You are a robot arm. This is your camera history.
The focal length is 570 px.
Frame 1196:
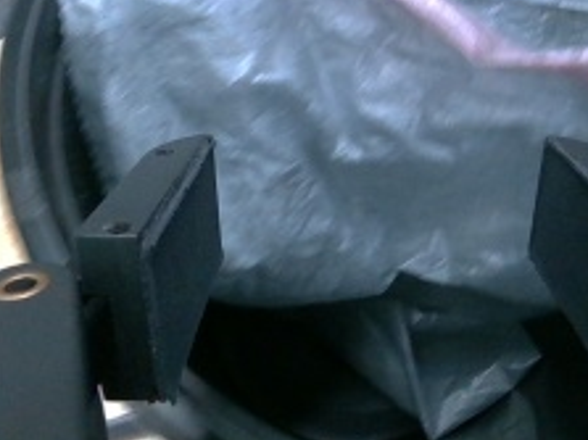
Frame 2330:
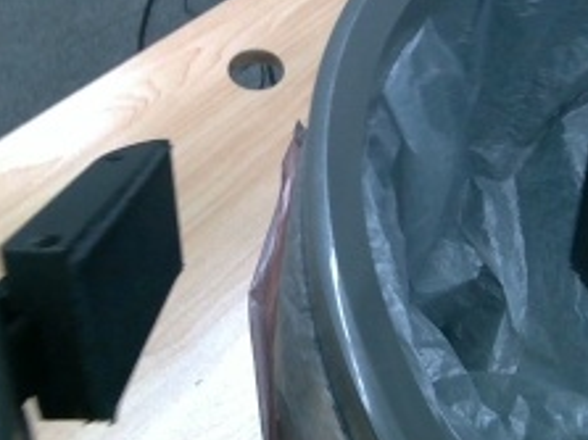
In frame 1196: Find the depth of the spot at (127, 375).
roughly 0.082 m
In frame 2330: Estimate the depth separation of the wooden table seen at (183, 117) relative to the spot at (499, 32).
roughly 0.276 m
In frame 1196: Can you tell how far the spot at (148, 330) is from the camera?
roughly 0.079 m
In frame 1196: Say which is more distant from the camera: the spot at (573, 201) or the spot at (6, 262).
the spot at (6, 262)
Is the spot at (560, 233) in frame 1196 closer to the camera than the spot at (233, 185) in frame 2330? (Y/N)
Y
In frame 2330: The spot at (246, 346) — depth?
roughly 0.381 m
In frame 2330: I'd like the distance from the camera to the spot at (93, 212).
roughly 0.080 m
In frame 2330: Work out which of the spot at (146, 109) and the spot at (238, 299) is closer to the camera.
the spot at (238, 299)
